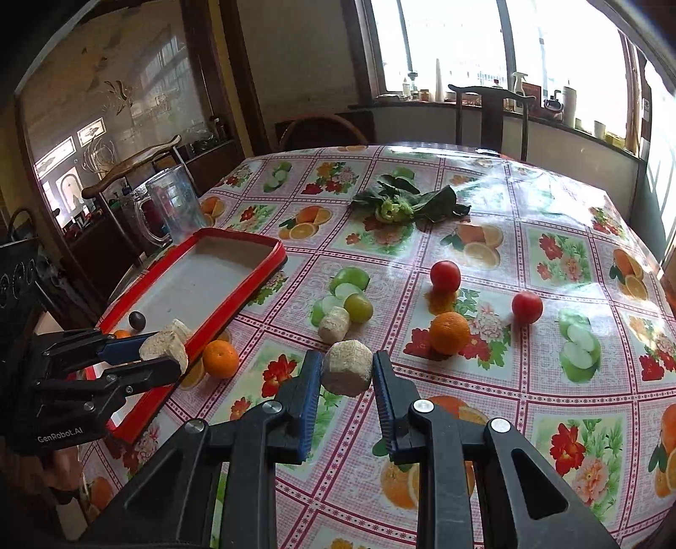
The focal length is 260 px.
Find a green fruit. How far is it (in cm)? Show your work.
Pixel: (358, 307)
Edge pixels: (351, 294), (366, 321)
Apparent size = sqrt((366 - 351)**2 + (321 - 294)**2) = 31 px
True size ~ 2.8 cm
Distance from the camera = focal length * true size / apparent size = 260 * 2.8 / 31 = 23.5 cm
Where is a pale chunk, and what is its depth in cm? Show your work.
Pixel: (334, 324)
Edge pixels: (325, 343), (343, 308)
Apparent size = sqrt((343 - 325)**2 + (343 - 308)**2) = 39 px
True size ~ 3.4 cm
Distance from the camera = focal length * true size / apparent size = 260 * 3.4 / 39 = 22.7 cm
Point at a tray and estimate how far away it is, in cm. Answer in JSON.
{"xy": [204, 271], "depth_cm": 34.4}
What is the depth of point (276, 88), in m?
1.385
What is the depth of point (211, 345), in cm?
20.6
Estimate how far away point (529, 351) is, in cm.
18.4
